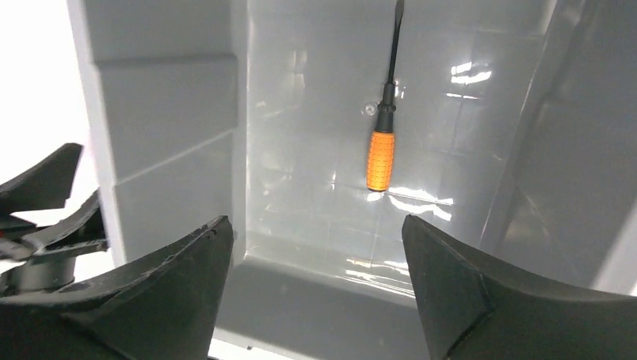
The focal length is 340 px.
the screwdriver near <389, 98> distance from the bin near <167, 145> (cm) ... 18.4
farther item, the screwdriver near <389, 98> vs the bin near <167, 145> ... screwdriver
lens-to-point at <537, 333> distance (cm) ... 5.7
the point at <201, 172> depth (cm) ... 29.8
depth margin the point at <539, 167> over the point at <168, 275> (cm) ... 15.3
